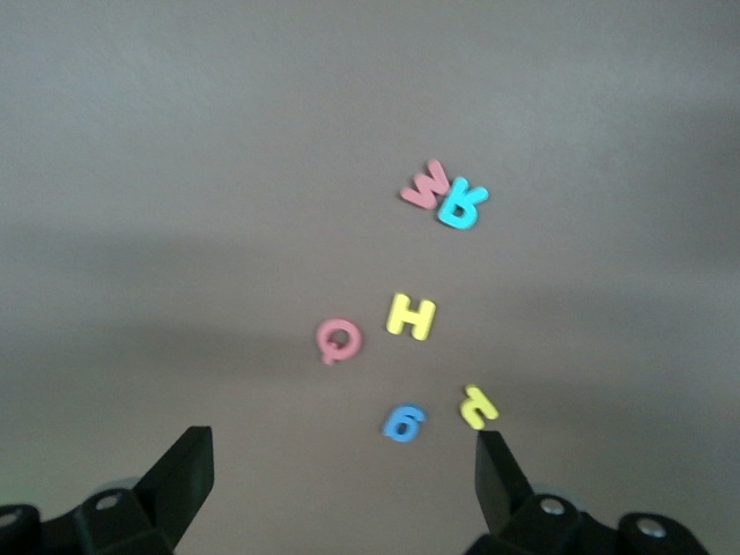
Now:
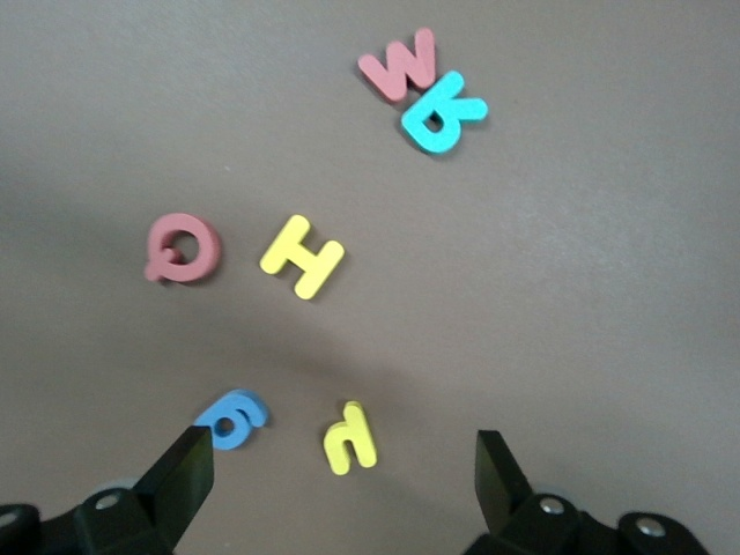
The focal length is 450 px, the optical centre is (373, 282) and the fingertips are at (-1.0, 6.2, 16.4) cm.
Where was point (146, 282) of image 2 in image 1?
[325, 365]
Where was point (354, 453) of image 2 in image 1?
[482, 414]
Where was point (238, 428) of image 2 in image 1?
[410, 425]
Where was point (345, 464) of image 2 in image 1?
[479, 421]
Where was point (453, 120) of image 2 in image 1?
[469, 205]
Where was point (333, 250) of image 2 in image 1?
[427, 306]
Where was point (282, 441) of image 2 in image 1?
[438, 423]
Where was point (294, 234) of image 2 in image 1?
[400, 305]
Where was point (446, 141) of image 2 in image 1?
[470, 218]
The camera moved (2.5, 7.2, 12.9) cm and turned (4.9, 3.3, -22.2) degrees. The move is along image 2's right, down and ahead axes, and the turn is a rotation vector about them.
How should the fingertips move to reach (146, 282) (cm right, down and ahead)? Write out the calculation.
In image 1: (325, 365)
Lens distortion: small
With the camera's turn undone = (325, 365) rotated by (-4.9, -3.3, 22.2) degrees = (262, 375)
Shift in x = 262 - 146 = 116 px
Pixels from centre = 262 - 373 = -111 px
Depth = (focal length × move right - pixels from centre × move ahead) / shift = (450 × 2.5 - (-111) × 12.9) / 116 = (1125 - (-1431.9)) / 116 = 2556.9 / 116 = 22.0 cm
Right of the camera = (x - centre x) × depth / focal length = (146 - 373) × 22.0 / 450 = -11.1 cm
Down from the camera = (y - centre y) × depth / focal length = (282 - 282) × 22.0 / 450 = 0.0 cm
From the fingertips = (right, down, depth) - fingertips = (-11.1, 0.0, 22.0) - (-1.0, 6.2, 16.4) = (-10.1, -6.2, 5.6) cm
Between the fingers? no
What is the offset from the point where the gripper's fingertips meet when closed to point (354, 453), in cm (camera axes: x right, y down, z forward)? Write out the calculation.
In image 1: (482, 414)
Lens distortion: small
With the camera's turn undone = (482, 414) rotated by (-4.9, -3.3, 22.2) degrees = (392, 482)
Shift in x = 392 - 354 = 38 px
Pixels from centre = 392 - 373 = 19 px
Depth = (focal length × move right - pixels from centre × move ahead) / shift = (450 × 2.5 - 19 × 12.9) / 38 = (1125 - 245.1) / 38 = 879.9 / 38 = 23.2 cm
Right of the camera = (x - centre x) × depth / focal length = (354 - 373) × 23.2 / 450 = -1.0 cm
Down from the camera = (y - centre y) × depth / focal length = (453 - 282) × 23.2 / 450 = 8.8 cm
From the fingertips = (right, down, depth) - fingertips = (-1.0, 8.8, 23.2) - (-1.0, 6.2, 16.4) = (0.0, 2.6, 6.8) cm
Between the fingers? no
